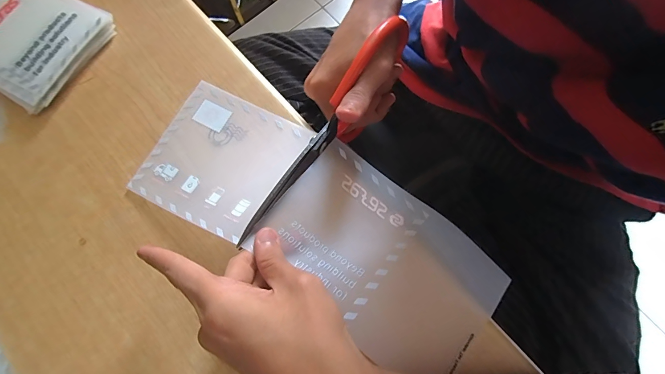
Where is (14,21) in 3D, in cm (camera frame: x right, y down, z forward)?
(-28.0, -14.5, 30.4)

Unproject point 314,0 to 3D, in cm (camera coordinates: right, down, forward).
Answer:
(-6.4, -68.0, 125.8)

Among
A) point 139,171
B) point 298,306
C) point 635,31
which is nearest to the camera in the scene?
point 298,306

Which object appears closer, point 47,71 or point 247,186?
point 247,186

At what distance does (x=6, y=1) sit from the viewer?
31.4 cm

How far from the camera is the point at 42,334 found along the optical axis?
24.2 centimetres

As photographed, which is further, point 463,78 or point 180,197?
point 463,78

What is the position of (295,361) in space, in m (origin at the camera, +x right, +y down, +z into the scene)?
(-0.018, 0.085, 0.162)

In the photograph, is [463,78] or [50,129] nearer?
[50,129]

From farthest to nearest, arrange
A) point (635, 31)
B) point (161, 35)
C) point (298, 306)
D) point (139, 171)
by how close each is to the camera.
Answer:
point (161, 35) > point (139, 171) > point (635, 31) > point (298, 306)

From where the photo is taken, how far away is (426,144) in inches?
18.23

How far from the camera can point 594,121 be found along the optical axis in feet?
0.79

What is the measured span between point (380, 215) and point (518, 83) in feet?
0.63

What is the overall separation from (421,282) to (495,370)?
7.6 cm

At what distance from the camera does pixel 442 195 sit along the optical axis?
421 millimetres

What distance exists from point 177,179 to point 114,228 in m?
0.06

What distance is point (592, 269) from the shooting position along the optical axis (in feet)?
1.29

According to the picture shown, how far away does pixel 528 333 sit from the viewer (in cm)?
38.5

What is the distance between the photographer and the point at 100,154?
0.28 meters

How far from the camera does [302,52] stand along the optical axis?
49.7 cm

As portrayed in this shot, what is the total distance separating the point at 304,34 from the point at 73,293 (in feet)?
1.43

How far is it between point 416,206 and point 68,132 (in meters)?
0.29

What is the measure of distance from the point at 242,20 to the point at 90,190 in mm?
1160
